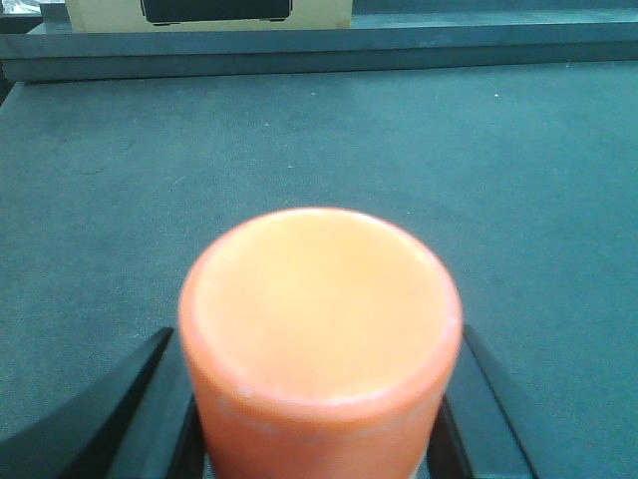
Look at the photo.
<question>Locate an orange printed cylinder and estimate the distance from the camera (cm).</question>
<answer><320, 318>, 8.3 cm</answer>
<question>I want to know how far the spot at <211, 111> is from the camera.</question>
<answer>78.2 cm or so.</answer>
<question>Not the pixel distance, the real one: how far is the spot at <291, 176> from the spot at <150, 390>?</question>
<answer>The distance is about 57.0 cm.</answer>
